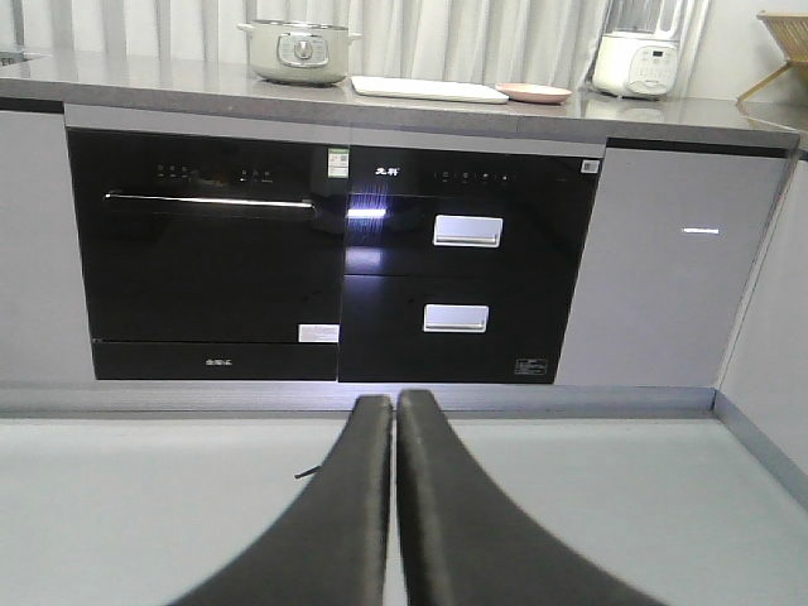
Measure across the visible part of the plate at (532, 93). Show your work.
True size ≈ 18.3 cm
Edge pixels: (496, 89), (567, 97)
Size in the image = sqrt((567 - 496)^2 + (97 - 89)^2) = 71 px
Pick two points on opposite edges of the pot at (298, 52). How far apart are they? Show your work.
True size ≈ 23.7 cm
Edge pixels: (249, 49), (347, 55)
Size in the image = sqrt((347 - 249)^2 + (55 - 49)^2) = 98 px
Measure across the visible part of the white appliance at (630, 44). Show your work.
True size ≈ 21.9 cm
Edge pixels: (601, 39), (678, 52)
Size in the image = sqrt((678 - 601)^2 + (52 - 39)^2) = 78 px
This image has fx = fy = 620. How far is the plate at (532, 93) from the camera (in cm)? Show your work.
Depth = focal length * true size / size in the image = 620 * 18.3 / 71 = 159.8 cm
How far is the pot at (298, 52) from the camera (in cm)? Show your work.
Depth = focal length * true size / size in the image = 620 * 23.7 / 98 = 149.9 cm
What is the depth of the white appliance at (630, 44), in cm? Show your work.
Depth = focal length * true size / size in the image = 620 * 21.9 / 78 = 174.1 cm
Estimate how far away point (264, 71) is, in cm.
151.1
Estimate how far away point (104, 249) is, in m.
1.41
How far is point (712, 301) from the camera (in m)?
1.65
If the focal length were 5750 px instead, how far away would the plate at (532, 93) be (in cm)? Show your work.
Depth = focal length * true size / size in the image = 5750 * 18.3 / 71 = 1482.0 cm
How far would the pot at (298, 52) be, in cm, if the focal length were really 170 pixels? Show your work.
Depth = focal length * true size / size in the image = 170 * 23.7 / 98 = 41.1 cm
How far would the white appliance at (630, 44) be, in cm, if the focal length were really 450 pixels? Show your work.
Depth = focal length * true size / size in the image = 450 * 21.9 / 78 = 126.3 cm
